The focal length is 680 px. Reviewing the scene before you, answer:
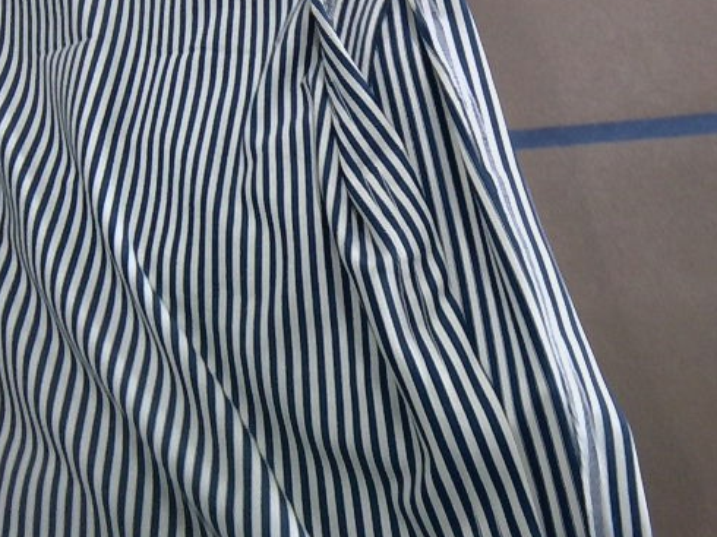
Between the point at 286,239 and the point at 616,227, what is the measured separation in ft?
0.436

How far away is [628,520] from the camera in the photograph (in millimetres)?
212

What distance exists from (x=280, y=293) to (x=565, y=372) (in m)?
0.113

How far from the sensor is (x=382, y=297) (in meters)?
0.251

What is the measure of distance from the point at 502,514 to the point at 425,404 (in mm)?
44

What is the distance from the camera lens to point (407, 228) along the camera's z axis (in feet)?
0.856

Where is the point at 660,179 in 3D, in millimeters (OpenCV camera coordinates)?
(122, -36, 273)

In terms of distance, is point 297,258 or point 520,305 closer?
point 520,305

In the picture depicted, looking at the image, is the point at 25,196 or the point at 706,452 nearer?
the point at 706,452

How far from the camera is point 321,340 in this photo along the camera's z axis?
0.258m

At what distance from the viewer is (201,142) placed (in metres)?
0.310

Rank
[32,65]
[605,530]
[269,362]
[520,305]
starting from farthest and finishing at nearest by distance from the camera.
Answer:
[32,65], [269,362], [520,305], [605,530]

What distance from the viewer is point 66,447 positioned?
262mm

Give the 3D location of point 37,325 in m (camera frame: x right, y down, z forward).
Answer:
(-0.136, 0.024, 0.290)

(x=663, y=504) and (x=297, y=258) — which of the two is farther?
(x=297, y=258)

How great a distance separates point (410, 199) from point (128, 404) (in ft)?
0.441

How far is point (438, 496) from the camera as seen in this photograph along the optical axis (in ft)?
0.735

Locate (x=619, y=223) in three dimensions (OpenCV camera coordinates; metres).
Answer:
(0.104, -0.018, 0.268)

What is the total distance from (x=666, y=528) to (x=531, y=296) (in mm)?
89

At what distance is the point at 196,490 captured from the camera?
0.791ft

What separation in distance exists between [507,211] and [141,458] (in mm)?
165

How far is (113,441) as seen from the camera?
0.257m

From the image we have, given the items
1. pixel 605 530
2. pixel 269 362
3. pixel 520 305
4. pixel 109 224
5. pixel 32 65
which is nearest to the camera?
pixel 605 530
